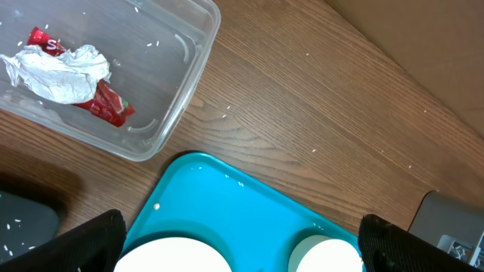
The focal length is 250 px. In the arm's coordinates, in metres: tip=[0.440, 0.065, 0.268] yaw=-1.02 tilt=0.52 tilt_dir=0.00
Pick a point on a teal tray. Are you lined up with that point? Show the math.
Teal tray: at (222, 210)
Spot straight below the gripper: (188, 156)
Gap right in the image ≈ 0.052 m
Gap up in the image ≈ -0.083 m
Image right, in the arm's axes = (cos(yaw), sin(yaw)) = (cos(-1.02), sin(-1.02)) = (0.523, -0.852)
Image up, in the arm's axes = (-sin(yaw), cos(yaw)) = (0.852, 0.523)
Move = gap right × image right + gap up × image up = 0.052 × (0.523, -0.852) + (-0.083) × (0.852, 0.523) = (-0.044, -0.088) m
Target = tip + move = (0.440, 0.065) + (-0.044, -0.088) = (0.396, -0.023) m
Length of the move = √((-0.044)² + (-0.088)²) = 0.098 m
Lined up (within 0.02 m)? 0.098 ≥ 0.02, so no
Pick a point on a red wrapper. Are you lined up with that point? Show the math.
Red wrapper: at (108, 106)
Spot straight below the gripper: (188, 156)
Gap right in the image ≈ -0.097 m
Gap up in the image ≈ 0.066 m
Image right, in the arm's axes = (cos(yaw), sin(yaw)) = (cos(-1.02), sin(-1.02)) = (0.523, -0.852)
Image up, in the arm's axes = (-sin(yaw), cos(yaw)) = (0.852, 0.523)
Move = gap right × image right + gap up × image up = -0.097 × (0.523, -0.852) + 0.066 × (0.852, 0.523) = (0.006, 0.117) m
Target = tip + move = (0.440, 0.065) + (0.006, 0.117) = (0.446, 0.182) m
Length of the move = √(0.006² + 0.117²) = 0.117 m
Lined up (within 0.02 m)? 0.117 ≥ 0.02, so no
